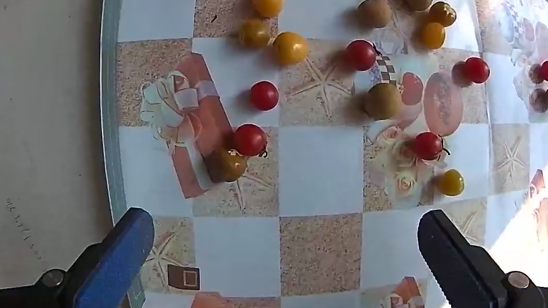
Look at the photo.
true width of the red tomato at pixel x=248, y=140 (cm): 2.3
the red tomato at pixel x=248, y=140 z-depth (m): 0.212
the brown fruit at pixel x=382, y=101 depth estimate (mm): 218
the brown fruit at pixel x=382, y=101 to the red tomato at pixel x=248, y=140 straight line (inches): 3.9
